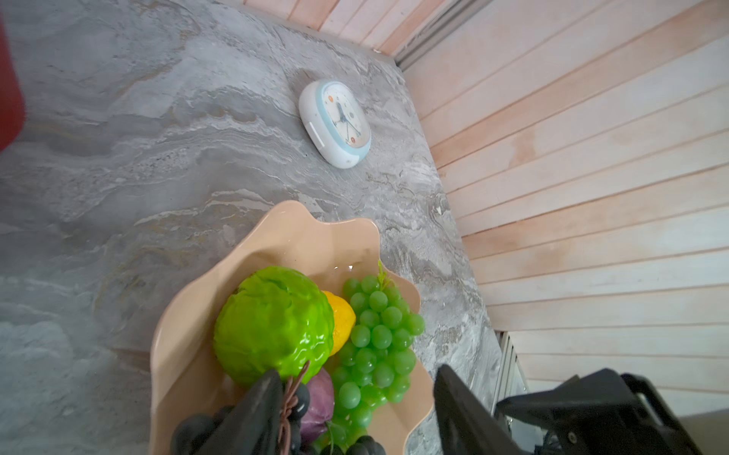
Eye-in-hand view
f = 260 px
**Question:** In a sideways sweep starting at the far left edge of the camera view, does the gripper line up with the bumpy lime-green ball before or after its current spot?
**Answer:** Before

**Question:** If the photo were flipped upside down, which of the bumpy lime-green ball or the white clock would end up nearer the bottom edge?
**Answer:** The white clock

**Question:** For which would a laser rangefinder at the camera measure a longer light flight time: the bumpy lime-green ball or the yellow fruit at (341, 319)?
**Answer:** The yellow fruit

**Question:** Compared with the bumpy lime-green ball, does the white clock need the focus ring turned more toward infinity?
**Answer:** Yes

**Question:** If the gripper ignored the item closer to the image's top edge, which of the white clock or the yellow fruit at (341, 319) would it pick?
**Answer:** The yellow fruit

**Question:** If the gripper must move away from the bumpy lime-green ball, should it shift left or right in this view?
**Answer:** Right

